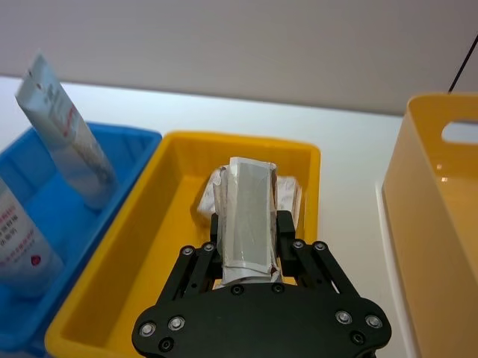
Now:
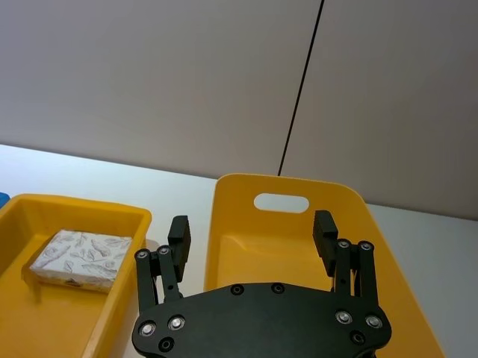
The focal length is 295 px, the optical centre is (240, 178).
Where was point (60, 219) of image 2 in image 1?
[212, 158]
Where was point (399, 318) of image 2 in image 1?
out of view
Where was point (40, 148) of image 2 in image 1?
[165, 90]
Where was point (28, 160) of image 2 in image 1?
[157, 103]
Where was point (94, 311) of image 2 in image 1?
hidden
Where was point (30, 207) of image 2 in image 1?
[182, 146]
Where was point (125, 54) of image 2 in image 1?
out of view
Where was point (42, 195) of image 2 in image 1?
[194, 132]
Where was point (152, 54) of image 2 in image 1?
out of view
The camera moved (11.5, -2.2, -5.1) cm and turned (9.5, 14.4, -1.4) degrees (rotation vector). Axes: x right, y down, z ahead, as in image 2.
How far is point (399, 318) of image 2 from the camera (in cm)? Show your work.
In image 1: out of view, so can't triangulate
Depth by eye ≈ 27.9 cm
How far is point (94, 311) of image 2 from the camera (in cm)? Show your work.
In image 1: hidden, so can't triangulate
Depth by eye ≈ 32.5 cm
